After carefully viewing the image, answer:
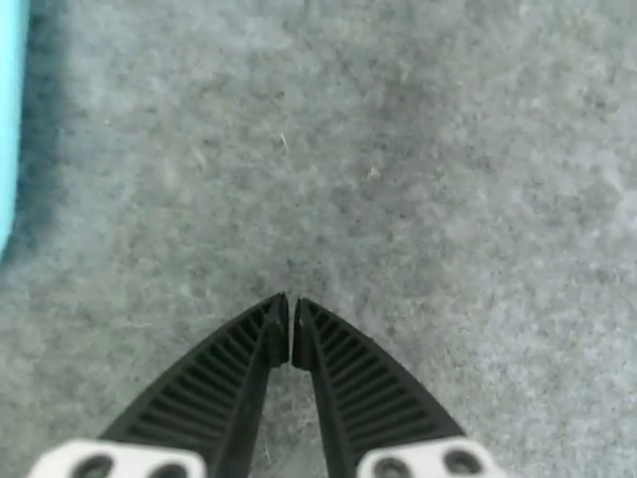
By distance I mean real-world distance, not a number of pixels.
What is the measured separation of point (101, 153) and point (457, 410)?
12.8 centimetres

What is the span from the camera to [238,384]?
9.4cm

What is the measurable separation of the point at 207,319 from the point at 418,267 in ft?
0.21

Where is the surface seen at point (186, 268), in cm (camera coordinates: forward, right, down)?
(12.5, -3.9, 0.8)

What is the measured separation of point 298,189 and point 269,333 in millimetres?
44

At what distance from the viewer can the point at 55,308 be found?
11.8cm

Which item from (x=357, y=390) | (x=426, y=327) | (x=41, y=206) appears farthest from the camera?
(x=426, y=327)

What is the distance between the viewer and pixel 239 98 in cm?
13.0

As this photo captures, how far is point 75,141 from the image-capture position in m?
0.12

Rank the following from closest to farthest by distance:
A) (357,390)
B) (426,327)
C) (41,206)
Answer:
(357,390)
(41,206)
(426,327)

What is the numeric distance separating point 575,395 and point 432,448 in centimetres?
9.9

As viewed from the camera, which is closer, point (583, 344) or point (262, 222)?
point (262, 222)

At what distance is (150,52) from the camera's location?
0.411 feet

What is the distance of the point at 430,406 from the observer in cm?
8.6

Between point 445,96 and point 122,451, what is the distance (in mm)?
128

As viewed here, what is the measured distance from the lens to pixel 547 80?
0.15 m

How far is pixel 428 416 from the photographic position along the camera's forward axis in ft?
0.28

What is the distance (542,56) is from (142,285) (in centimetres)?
14.7

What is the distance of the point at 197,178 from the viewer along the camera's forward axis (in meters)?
0.13

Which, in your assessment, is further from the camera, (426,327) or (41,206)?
(426,327)

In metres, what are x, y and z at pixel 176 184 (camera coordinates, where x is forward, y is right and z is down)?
(0.125, -0.042, -0.015)

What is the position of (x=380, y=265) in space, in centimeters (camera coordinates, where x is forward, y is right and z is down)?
(13.7, 1.6, 0.8)

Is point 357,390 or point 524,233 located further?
point 524,233
